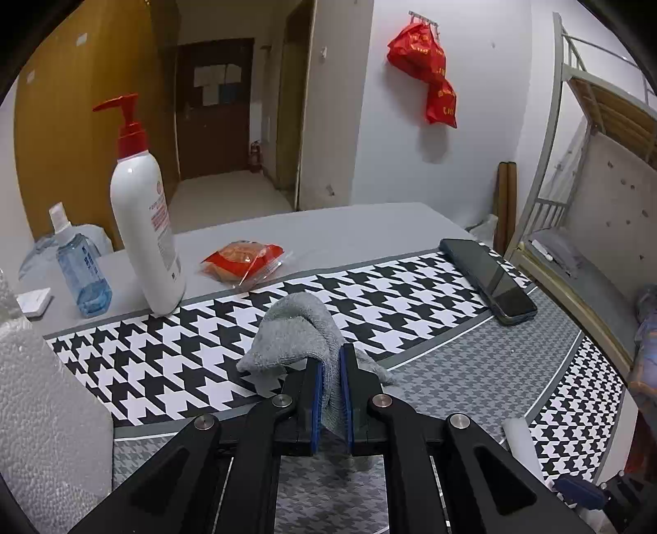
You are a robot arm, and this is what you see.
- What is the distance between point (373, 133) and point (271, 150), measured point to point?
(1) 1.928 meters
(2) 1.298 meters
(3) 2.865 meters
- 1
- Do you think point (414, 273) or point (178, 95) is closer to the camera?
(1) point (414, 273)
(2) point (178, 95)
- 1
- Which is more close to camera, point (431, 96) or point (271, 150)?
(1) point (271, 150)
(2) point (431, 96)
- 2
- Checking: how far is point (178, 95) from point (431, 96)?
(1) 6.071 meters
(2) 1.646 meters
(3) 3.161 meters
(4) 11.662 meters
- 3
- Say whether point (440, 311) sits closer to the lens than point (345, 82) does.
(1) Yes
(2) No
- 1
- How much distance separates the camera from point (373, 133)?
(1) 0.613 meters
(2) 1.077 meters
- 2
